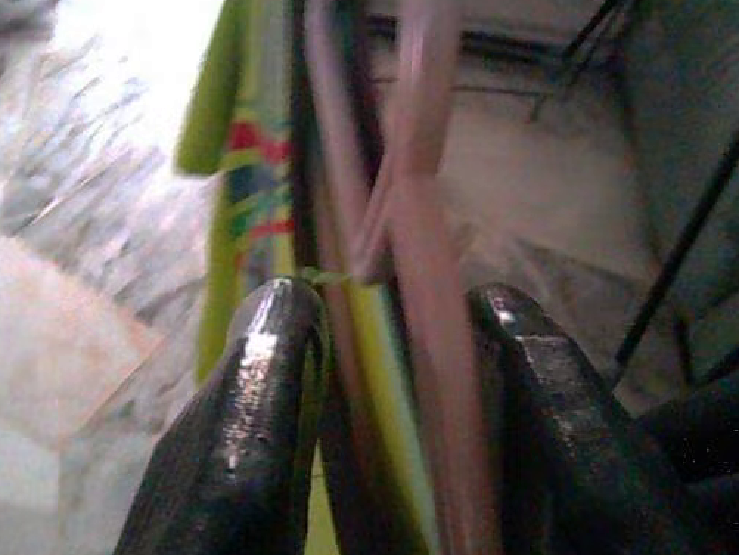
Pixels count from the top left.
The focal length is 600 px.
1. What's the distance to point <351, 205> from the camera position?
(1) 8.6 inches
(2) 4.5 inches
(2) 4.5 inches
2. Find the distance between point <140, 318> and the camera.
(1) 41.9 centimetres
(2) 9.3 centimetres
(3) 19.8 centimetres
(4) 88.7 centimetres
(4) 88.7 centimetres
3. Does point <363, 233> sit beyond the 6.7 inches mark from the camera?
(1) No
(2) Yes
(1) No
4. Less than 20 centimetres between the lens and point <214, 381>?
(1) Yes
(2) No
(1) Yes
